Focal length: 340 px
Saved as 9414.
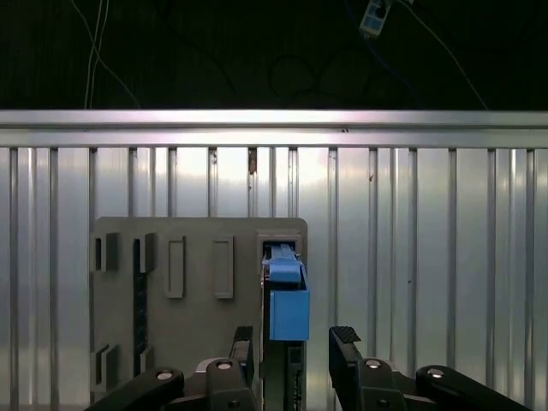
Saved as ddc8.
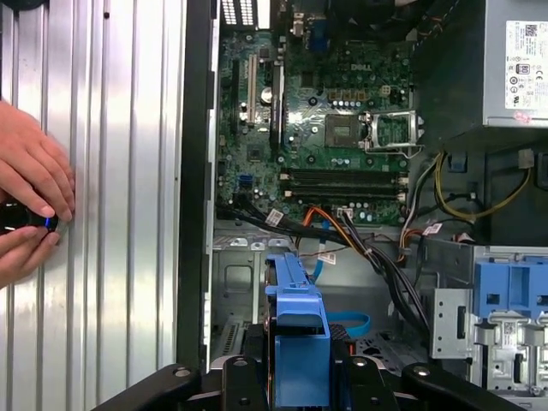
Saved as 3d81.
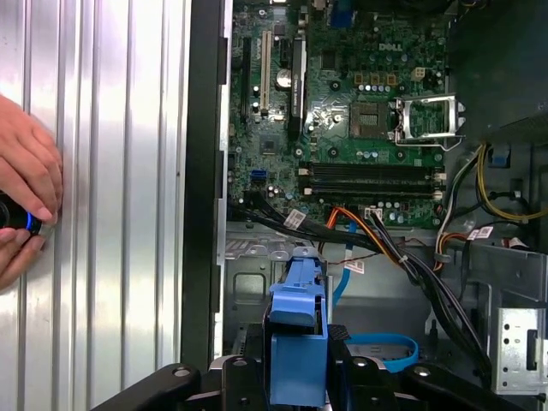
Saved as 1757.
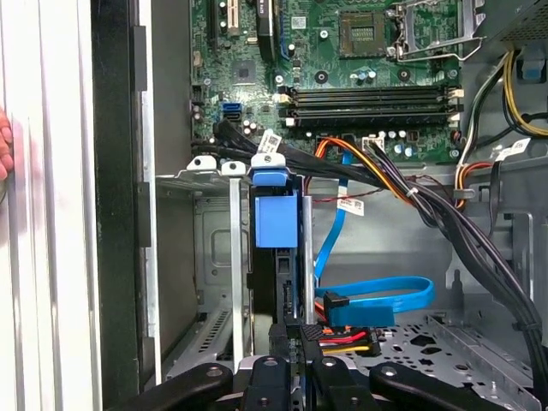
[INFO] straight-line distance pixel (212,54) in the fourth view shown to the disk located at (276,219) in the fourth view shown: 21.4 cm
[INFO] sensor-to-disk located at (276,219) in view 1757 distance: 17.3 cm
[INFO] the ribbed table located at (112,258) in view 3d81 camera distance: 39.6 cm
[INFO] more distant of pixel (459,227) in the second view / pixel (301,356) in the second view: Pixel (459,227) in the second view
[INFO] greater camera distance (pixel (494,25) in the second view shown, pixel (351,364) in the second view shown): Pixel (494,25) in the second view shown
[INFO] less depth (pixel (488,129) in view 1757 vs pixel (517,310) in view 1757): Pixel (517,310) in view 1757
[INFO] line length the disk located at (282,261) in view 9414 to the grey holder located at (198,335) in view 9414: 18.4 cm
